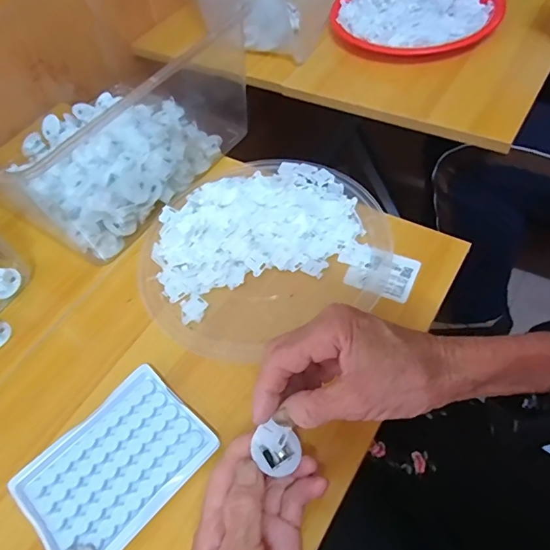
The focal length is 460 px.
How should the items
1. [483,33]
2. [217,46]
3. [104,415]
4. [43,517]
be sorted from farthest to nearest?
[217,46]
[483,33]
[104,415]
[43,517]

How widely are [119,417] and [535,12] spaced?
0.692m

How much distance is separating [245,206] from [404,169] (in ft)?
1.518

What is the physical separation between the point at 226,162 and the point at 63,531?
15.05 inches

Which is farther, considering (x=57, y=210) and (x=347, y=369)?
(x=57, y=210)

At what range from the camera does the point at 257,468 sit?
0.908 feet

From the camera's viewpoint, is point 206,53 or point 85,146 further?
point 206,53

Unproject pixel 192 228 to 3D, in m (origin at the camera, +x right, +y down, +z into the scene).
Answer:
(-0.081, -0.045, 0.445)

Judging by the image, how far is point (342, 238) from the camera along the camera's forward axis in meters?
0.431

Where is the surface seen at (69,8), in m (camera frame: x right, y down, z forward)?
(-0.273, -0.354, 0.606)

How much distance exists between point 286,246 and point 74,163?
0.239 metres

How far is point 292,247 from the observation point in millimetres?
428

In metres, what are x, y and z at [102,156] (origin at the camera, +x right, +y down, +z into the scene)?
(-0.170, -0.117, 0.450)

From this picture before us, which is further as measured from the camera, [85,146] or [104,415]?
[85,146]

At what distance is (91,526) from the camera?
31.4 cm

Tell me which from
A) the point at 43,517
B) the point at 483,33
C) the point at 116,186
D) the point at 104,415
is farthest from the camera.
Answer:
the point at 483,33

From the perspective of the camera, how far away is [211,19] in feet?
2.010

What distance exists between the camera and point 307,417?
0.881ft

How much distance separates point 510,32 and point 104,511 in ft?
2.280

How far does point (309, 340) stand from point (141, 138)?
1.007 feet

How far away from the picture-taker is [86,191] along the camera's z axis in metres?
0.453

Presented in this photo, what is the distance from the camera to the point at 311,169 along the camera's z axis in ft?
1.572

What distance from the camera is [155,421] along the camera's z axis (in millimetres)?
353
